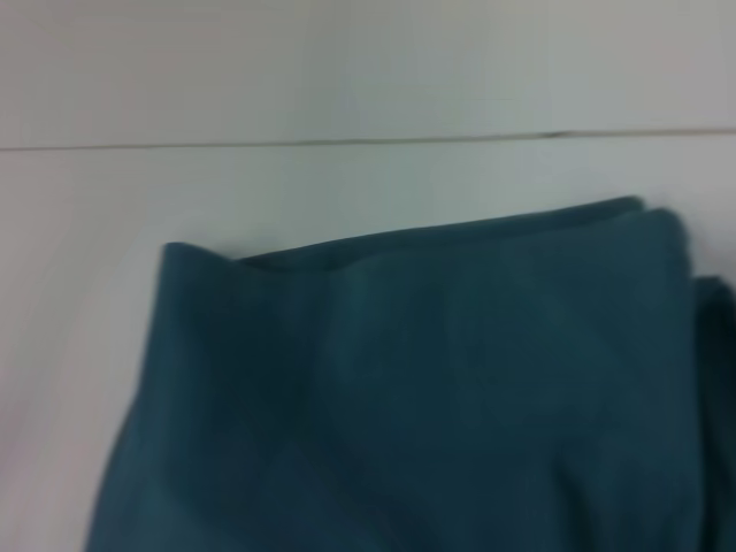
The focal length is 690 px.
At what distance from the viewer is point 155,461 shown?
0.28m

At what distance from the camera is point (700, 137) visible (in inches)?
12.22

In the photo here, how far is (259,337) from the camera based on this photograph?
0.33 meters

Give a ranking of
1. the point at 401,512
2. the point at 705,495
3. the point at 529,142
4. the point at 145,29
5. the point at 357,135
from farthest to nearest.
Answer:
the point at 145,29 → the point at 357,135 → the point at 529,142 → the point at 401,512 → the point at 705,495

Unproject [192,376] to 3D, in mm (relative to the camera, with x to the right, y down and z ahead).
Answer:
(-79, 43, 304)

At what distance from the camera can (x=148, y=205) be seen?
42.1cm

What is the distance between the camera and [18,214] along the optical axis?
0.46m

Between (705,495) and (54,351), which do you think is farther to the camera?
(54,351)

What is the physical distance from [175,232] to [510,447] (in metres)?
0.23

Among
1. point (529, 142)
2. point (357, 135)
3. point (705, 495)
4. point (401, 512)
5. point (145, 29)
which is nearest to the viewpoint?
point (705, 495)

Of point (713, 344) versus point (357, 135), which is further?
point (357, 135)

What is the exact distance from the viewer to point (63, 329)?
0.40m

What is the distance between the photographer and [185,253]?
0.35 m

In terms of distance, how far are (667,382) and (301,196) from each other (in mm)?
207

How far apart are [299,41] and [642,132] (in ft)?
0.72

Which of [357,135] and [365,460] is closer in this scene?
[365,460]

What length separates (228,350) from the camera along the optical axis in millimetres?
316

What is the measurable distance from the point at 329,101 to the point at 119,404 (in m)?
0.20

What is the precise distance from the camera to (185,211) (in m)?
0.41

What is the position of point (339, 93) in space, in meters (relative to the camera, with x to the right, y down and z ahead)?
(-0.020, -0.107, 0.405)

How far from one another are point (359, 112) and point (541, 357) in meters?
0.18

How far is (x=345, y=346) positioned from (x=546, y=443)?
0.327 ft

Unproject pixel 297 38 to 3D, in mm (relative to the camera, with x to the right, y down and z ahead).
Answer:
(-49, -151, 440)
